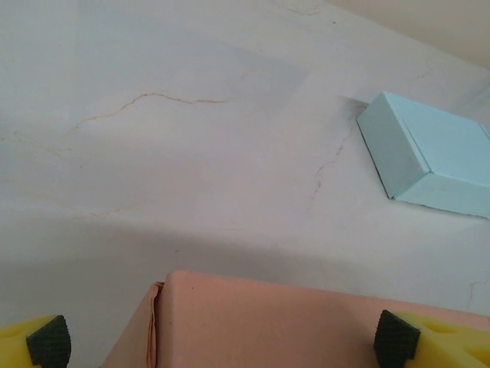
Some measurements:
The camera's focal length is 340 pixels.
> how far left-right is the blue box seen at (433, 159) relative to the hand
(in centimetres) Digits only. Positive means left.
-18.7
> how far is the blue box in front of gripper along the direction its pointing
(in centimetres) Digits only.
21.2
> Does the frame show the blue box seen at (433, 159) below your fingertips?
no
